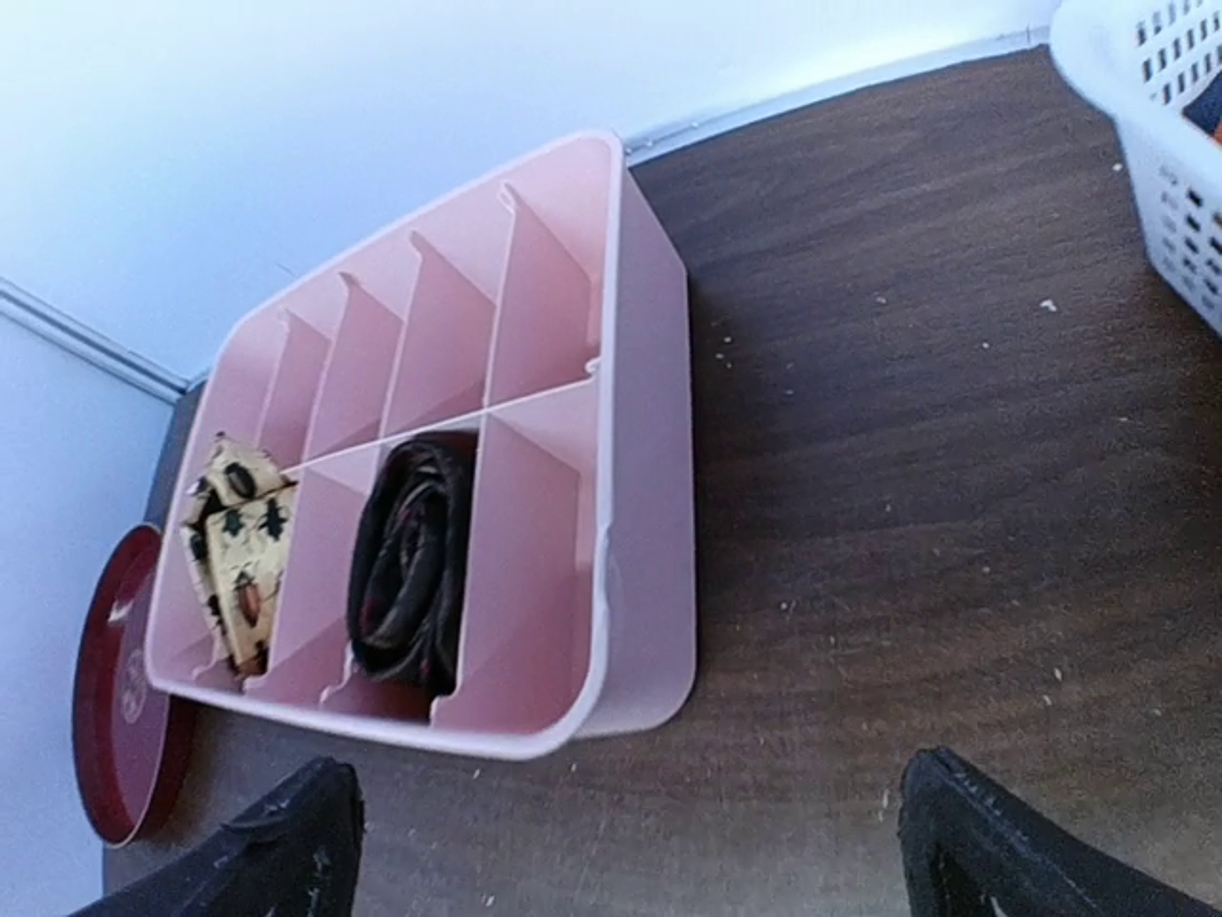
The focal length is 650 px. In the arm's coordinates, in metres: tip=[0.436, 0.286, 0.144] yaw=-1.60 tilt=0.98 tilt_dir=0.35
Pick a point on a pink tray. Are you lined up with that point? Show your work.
Pink tray: at (516, 314)
Going straight down, the gripper lands at: (820, 768)
Gap right in the picture ≈ -0.088 m
Gap up in the picture ≈ 0.181 m
Picture right, in the arm's axes = (cos(yaw), sin(yaw)) = (cos(-1.60), sin(-1.60)) = (-0.029, -1.000)
Picture up, in the arm's axes = (-sin(yaw), cos(yaw)) = (1.000, -0.029)
Move = gap right · picture right + gap up · picture up = -0.088 · (-0.029, -1.000) + 0.181 · (1.000, -0.029) = (0.184, 0.083) m
Target = tip + move = (0.436, 0.286) + (0.184, 0.083) = (0.620, 0.369) m
Length of the move = √(0.184² + 0.083²) = 0.202 m
Lined up (within 0.02 m)? 0.202 ≥ 0.02, so no
